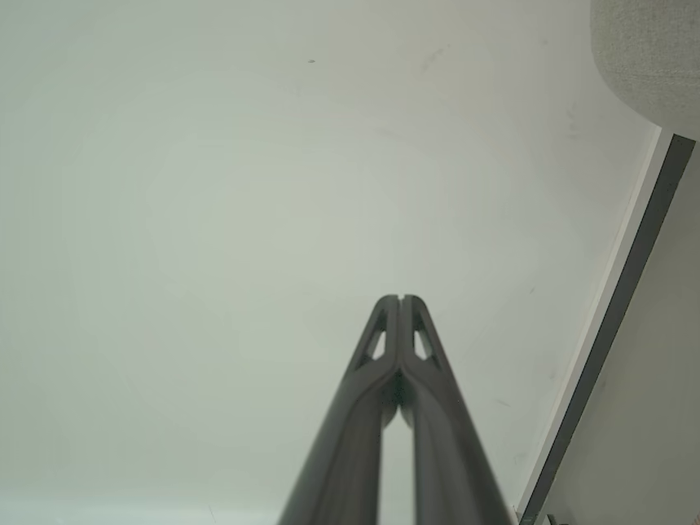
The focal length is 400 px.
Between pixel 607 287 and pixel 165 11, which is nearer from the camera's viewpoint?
pixel 165 11

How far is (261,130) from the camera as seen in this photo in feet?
1.831

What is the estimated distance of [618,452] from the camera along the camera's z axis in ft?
2.139

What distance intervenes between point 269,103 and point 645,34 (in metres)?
0.444

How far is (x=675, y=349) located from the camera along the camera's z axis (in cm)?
53.6

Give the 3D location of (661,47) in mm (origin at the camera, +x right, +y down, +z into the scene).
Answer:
(171, -119, 192)

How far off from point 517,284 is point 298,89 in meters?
0.450

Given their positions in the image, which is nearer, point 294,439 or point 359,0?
point 359,0

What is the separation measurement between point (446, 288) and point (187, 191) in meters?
0.422

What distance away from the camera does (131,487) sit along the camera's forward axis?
0.925 m

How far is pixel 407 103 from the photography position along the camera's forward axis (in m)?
0.526

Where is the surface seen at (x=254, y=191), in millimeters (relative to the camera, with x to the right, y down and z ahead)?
(-136, -102, 600)

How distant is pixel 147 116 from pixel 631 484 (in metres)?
0.933

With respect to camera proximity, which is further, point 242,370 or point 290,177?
point 242,370

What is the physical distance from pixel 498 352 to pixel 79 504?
980 millimetres

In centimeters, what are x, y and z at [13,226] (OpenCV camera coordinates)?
(-49.7, -5.4, 64.2)

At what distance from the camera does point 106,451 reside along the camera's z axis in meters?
0.871

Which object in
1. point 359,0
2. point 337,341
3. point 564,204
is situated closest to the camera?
point 359,0

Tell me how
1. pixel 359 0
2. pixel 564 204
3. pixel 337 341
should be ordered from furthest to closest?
pixel 337 341 > pixel 564 204 > pixel 359 0

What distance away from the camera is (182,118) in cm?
55.9

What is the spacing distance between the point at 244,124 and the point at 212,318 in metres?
0.331

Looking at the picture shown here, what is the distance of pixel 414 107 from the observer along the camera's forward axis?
52.8 cm

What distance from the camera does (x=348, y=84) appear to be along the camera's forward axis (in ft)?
1.710
